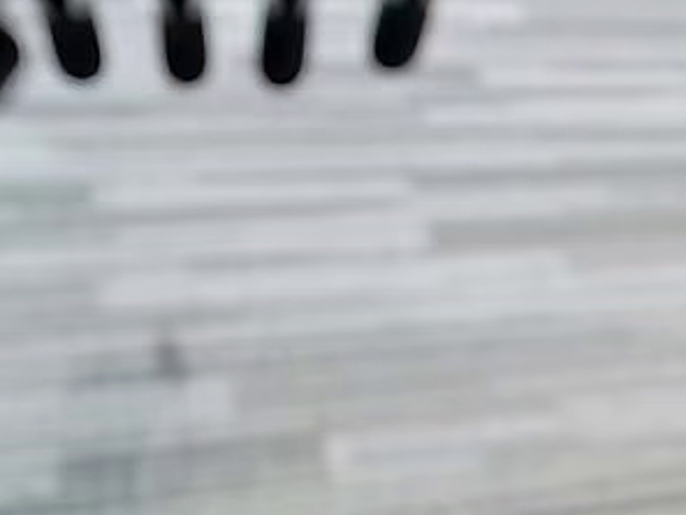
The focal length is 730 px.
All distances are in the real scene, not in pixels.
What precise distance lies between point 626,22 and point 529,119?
11.58 inches

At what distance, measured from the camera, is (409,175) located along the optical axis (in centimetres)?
83.9

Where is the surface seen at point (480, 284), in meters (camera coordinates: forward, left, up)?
(0.781, -0.141, -0.026)

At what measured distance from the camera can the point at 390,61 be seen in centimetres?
14.7

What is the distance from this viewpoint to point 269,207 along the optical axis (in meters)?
0.766

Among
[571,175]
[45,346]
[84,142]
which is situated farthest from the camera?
[571,175]

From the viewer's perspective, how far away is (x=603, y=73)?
1.021 metres

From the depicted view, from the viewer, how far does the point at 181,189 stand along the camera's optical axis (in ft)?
2.468

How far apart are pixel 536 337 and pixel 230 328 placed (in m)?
0.306

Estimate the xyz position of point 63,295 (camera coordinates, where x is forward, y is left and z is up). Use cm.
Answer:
(65.6, 25.8, -3.6)

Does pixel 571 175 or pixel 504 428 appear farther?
pixel 571 175

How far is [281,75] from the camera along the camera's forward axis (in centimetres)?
15.3

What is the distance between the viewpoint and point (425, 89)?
925 mm

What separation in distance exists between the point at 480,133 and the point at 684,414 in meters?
0.367

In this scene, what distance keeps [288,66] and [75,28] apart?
44 millimetres

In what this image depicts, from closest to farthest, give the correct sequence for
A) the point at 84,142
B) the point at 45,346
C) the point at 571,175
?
the point at 45,346 → the point at 84,142 → the point at 571,175

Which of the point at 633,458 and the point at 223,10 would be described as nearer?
the point at 633,458

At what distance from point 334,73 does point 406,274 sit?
29.2 centimetres

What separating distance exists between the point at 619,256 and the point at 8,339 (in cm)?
64.1

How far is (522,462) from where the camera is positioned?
0.687 meters

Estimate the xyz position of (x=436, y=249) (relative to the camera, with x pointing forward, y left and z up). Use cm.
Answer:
(79.1, -9.9, 1.0)

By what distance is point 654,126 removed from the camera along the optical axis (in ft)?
3.227

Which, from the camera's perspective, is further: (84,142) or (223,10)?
(223,10)
